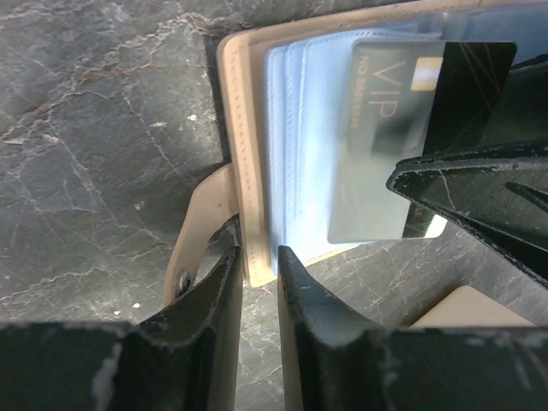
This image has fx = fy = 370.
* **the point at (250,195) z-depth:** 5.2 inches
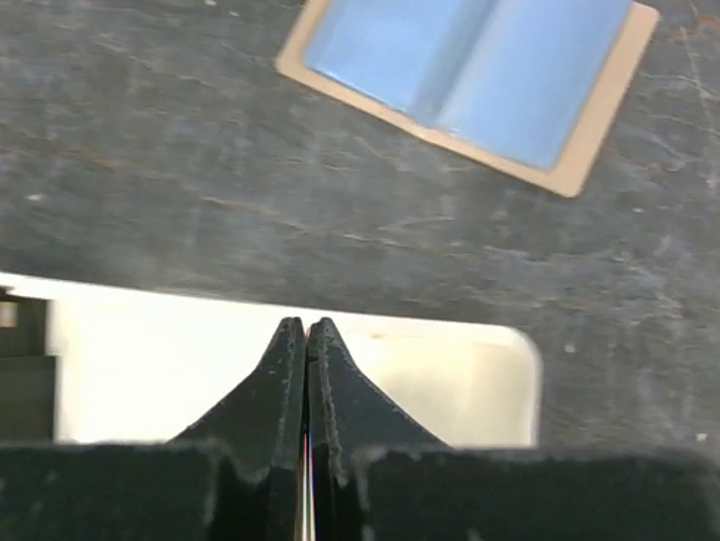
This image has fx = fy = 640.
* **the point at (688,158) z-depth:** 12.7 inches
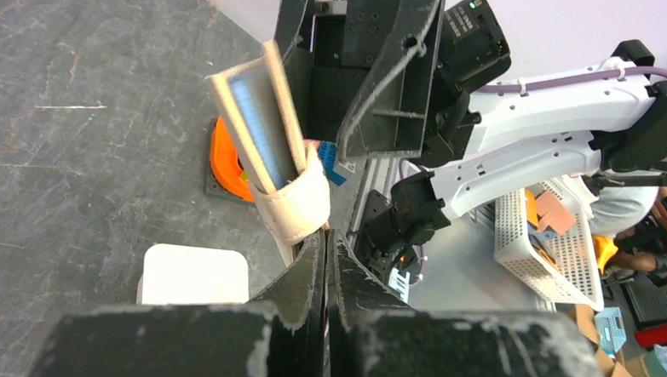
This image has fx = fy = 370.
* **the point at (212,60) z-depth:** 23.8 inches
